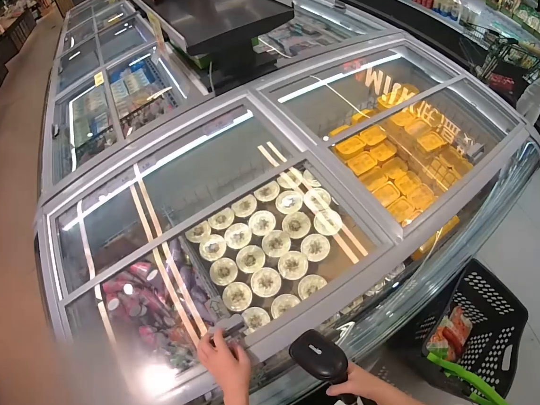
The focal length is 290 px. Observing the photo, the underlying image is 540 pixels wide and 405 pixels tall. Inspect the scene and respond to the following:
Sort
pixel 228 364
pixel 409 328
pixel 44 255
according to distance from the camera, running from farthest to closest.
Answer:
pixel 409 328 > pixel 44 255 > pixel 228 364

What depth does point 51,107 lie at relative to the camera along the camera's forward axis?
3.652 feet

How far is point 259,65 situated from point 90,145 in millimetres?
1020

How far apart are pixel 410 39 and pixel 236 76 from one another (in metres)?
0.837

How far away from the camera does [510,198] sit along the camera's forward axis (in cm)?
75.1

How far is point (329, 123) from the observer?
1.132 meters

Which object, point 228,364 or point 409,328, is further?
point 409,328

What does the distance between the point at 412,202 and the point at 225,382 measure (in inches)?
38.65

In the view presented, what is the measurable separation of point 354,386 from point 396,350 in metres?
0.918

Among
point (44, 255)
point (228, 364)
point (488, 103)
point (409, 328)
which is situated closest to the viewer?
point (228, 364)

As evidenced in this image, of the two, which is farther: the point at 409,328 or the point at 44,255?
the point at 409,328

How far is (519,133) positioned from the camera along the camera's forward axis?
2.370 feet

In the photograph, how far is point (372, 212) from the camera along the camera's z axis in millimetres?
630

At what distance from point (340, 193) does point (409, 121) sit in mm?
712

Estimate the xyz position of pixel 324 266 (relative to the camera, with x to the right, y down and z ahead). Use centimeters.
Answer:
(20.4, 23.9, 105.8)

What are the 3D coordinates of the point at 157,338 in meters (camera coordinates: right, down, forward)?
(-0.388, 0.458, 0.862)

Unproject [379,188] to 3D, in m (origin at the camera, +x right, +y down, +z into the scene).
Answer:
(0.447, -0.062, 1.134)

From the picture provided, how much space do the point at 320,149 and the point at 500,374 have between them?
0.991 meters

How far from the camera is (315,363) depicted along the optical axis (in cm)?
40.5

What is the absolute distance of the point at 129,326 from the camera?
847 millimetres

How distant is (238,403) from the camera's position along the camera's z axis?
0.404 metres

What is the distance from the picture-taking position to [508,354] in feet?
2.217
